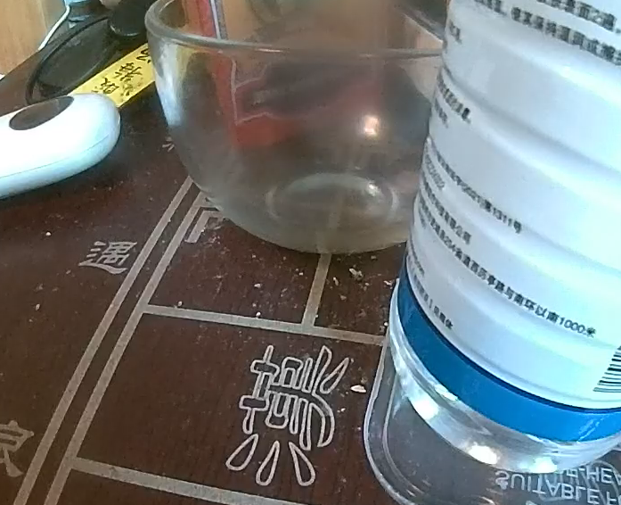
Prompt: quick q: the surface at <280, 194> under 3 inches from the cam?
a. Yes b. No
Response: b. No

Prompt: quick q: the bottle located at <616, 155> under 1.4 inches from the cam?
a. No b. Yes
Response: a. No

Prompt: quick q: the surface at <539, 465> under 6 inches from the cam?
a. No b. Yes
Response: b. Yes

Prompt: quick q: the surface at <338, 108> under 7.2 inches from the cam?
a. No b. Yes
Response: b. Yes

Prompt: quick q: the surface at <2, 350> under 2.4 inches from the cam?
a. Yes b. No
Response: b. No

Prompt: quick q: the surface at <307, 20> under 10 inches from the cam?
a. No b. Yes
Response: b. Yes

